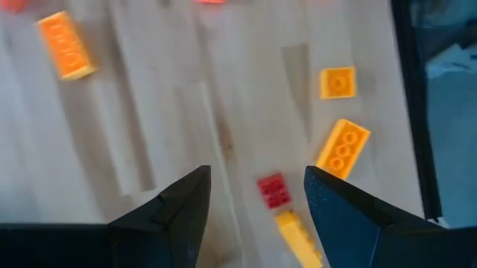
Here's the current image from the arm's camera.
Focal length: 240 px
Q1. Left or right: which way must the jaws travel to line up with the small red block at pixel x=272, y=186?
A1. right

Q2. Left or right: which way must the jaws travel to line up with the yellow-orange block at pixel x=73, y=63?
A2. left

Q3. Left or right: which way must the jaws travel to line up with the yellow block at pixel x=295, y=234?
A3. right

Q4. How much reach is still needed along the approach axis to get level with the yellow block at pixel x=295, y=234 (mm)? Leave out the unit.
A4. 121

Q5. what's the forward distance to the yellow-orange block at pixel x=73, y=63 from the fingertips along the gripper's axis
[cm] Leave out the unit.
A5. 17.6

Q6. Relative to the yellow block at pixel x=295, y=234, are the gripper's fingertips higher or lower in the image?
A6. Higher

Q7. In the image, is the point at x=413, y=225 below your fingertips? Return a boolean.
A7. True

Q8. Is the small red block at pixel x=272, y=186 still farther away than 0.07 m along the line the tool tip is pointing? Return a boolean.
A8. True

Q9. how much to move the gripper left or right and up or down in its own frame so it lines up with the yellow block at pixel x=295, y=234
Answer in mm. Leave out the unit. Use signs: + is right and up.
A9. [52, -142]

